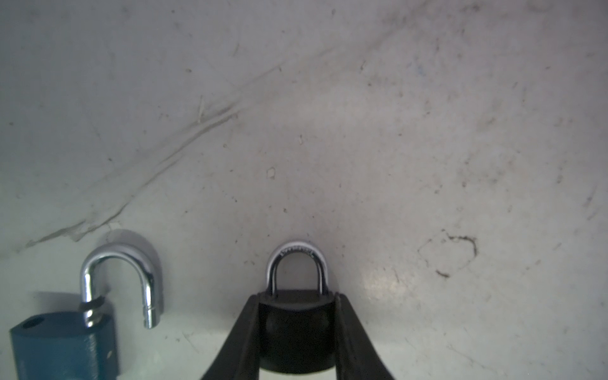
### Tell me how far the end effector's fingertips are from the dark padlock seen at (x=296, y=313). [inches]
approx 0.5in

